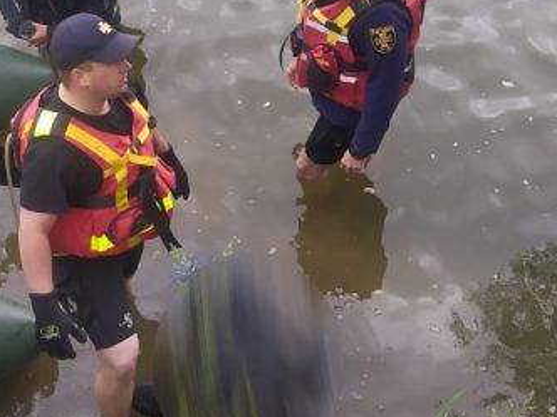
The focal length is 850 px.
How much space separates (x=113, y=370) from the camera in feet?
10.7

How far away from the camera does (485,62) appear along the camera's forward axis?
18.1 ft

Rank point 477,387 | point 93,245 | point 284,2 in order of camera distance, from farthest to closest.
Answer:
point 284,2 → point 477,387 → point 93,245

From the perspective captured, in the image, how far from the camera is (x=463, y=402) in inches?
159

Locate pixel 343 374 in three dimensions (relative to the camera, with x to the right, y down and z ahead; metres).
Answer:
(0.29, 0.77, 4.10)

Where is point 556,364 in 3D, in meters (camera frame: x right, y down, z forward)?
(1.23, 0.69, 4.12)

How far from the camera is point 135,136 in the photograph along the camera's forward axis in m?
3.06

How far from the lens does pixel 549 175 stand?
195 inches

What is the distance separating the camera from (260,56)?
5681 millimetres

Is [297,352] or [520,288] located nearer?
[297,352]

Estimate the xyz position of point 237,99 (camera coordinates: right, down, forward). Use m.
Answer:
(-0.27, -0.70, 5.43)

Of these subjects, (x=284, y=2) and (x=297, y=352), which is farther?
(x=284, y=2)

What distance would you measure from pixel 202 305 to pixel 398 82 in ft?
4.08

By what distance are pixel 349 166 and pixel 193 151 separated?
1.41m

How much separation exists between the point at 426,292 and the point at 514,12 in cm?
229

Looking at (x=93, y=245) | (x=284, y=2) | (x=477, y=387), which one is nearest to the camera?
(x=93, y=245)

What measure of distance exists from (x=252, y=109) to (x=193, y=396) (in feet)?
7.49

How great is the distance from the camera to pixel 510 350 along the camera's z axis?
165 inches

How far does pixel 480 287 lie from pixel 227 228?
1.35 metres

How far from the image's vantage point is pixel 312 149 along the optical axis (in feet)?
14.5

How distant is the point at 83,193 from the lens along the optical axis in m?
2.95

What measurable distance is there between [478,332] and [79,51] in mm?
2490

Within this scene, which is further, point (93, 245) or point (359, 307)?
point (359, 307)
